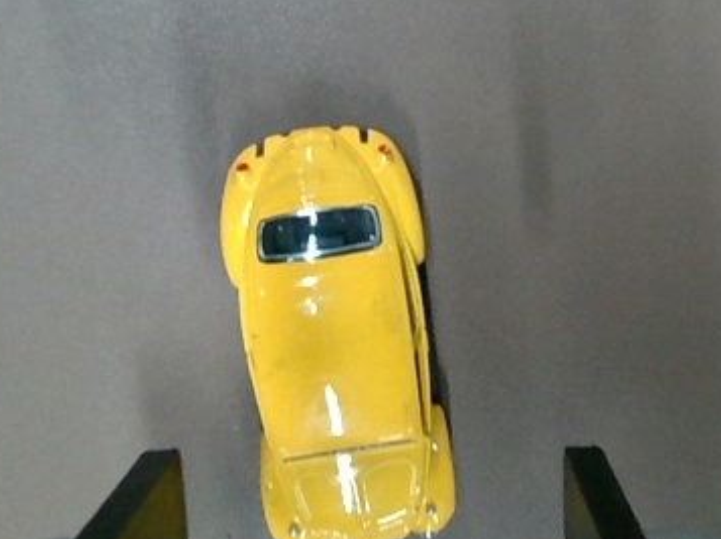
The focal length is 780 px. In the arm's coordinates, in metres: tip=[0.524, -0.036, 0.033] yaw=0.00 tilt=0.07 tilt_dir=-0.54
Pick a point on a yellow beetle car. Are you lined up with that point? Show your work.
Yellow beetle car: at (322, 212)
Going straight down, the gripper lands at: (375, 445)
Gap right in the picture ≈ -0.011 m
Gap up in the picture ≈ 0.051 m
Picture right, in the arm's axes = (cos(yaw), sin(yaw)) = (cos(0.00), sin(0.00)) = (1.000, 0.000)
Picture up, in the arm's axes = (-sin(yaw), cos(yaw)) = (0.000, 1.000)
Move = gap right · picture right + gap up · picture up = -0.011 · (1.000, 0.000) + 0.051 · (0.000, 1.000) = (-0.011, 0.051) m
Goal = tip + move = (0.524, -0.036) + (-0.011, 0.051) = (0.513, 0.015) m
Length of the move = √((-0.011)² + 0.051²) = 0.052 m
Lined up (within 0.02 m)? 0.052 ≥ 0.02, so no
